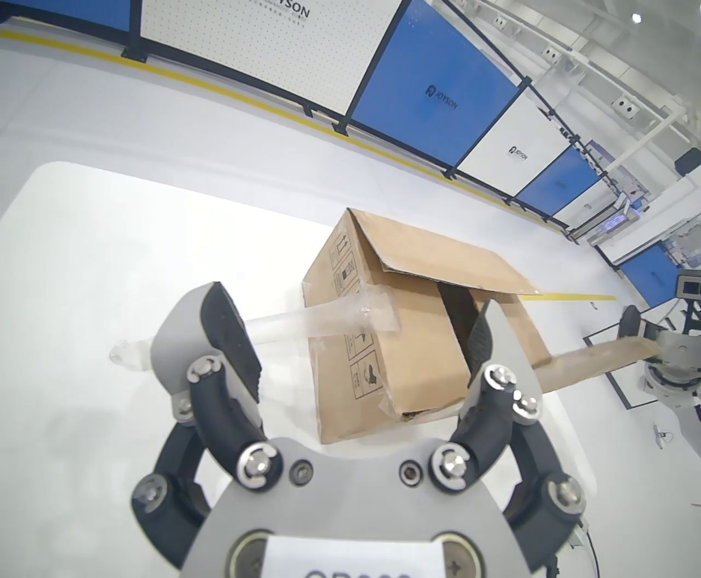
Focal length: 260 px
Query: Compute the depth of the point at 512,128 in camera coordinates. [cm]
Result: 252.1
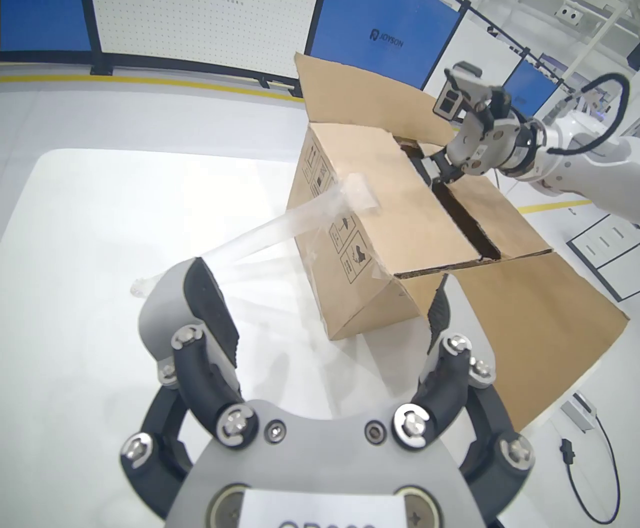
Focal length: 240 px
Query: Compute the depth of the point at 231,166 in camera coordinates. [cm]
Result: 44.8
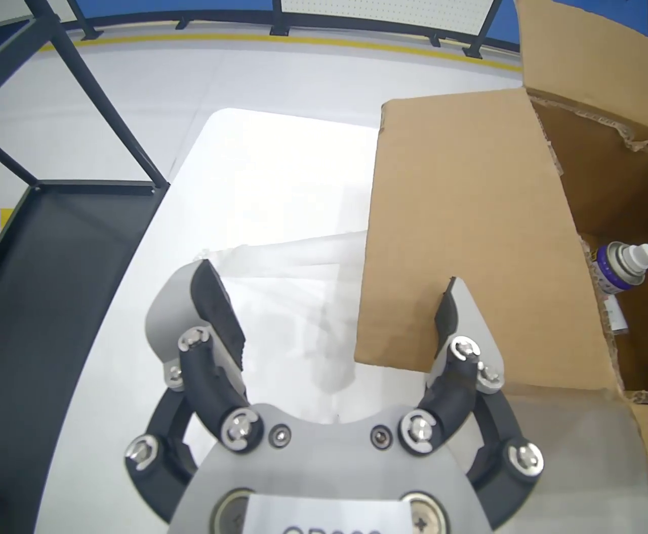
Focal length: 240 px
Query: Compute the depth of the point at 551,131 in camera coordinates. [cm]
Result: 20.4
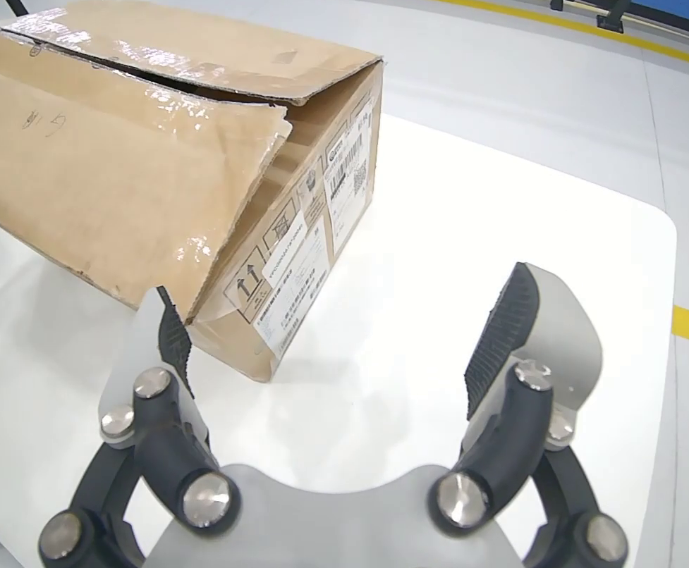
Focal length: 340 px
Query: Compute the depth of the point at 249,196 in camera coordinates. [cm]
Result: 16.7
